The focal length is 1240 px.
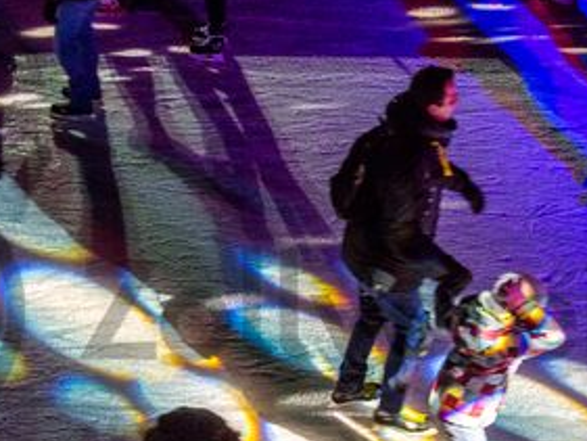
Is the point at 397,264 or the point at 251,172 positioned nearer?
the point at 397,264

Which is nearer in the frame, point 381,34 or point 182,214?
point 182,214

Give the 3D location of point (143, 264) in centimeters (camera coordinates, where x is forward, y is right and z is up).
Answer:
(679, -83, -24)

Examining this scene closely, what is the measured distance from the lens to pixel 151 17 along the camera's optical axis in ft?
35.5

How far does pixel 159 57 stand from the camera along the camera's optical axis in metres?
9.88

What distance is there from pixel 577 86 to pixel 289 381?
497 cm

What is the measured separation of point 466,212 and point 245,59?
293cm

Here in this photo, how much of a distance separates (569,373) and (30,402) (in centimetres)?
262

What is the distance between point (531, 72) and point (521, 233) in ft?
9.98

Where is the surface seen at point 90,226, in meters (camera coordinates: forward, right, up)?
(7.15, -1.18, -0.04)

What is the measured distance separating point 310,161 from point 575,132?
208cm

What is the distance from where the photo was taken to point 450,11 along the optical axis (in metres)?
11.6

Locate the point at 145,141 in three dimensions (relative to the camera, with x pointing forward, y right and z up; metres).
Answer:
(8.33, -1.00, 0.53)

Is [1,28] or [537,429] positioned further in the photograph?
[1,28]

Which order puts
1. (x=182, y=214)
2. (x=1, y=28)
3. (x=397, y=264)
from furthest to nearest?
(x=1, y=28), (x=182, y=214), (x=397, y=264)

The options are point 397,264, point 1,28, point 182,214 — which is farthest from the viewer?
point 1,28

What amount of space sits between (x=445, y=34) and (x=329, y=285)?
4.82 metres

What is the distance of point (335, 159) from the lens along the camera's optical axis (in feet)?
27.3

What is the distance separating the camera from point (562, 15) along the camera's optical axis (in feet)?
38.3

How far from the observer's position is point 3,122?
27.9 ft

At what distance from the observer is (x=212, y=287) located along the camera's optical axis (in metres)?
6.61

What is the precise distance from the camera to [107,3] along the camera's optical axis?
431 inches

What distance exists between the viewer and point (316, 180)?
798cm
